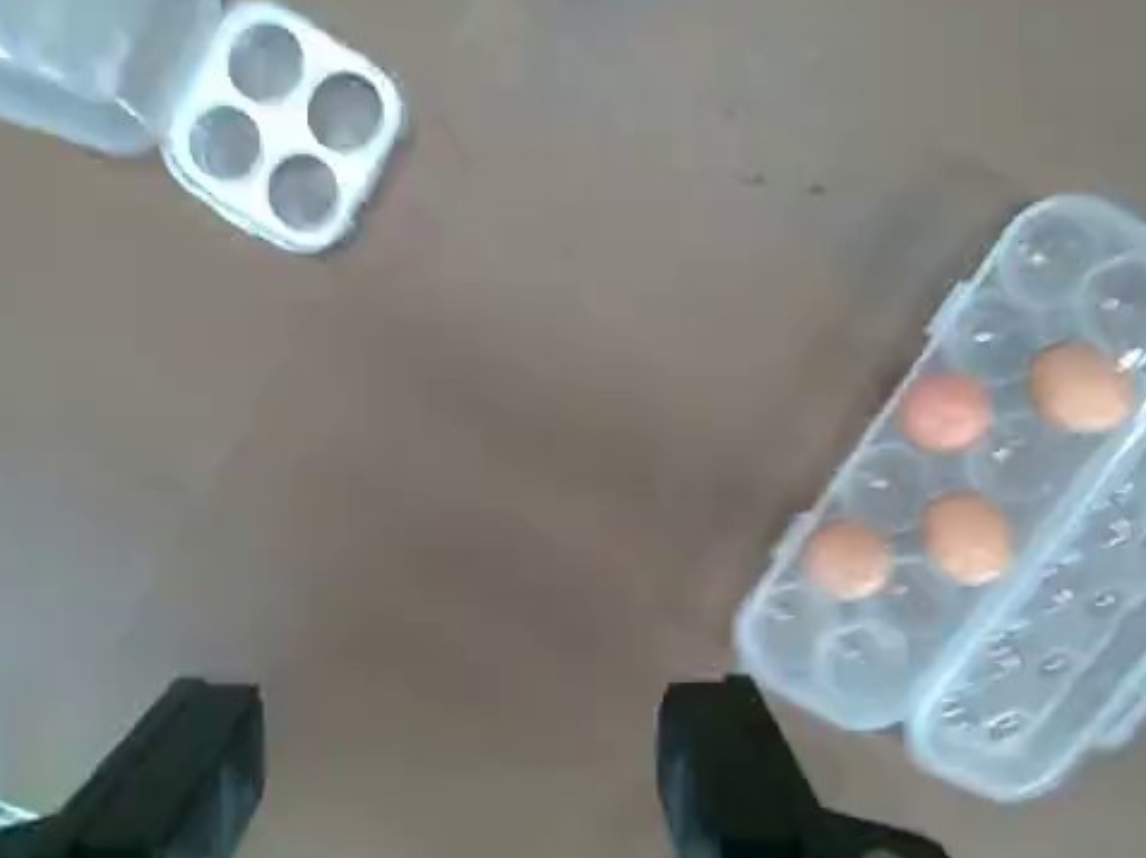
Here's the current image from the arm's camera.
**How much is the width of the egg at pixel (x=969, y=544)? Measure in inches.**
approximately 2 inches

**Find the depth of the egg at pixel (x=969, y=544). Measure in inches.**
approximately 19 inches

